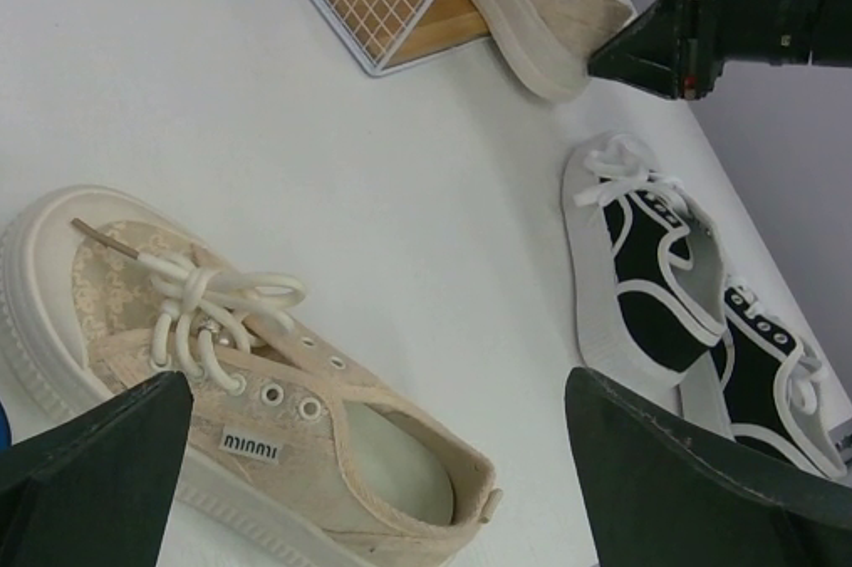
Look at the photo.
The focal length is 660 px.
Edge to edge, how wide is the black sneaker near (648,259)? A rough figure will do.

0.10 metres.

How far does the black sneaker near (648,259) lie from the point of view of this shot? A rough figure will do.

0.45 metres.

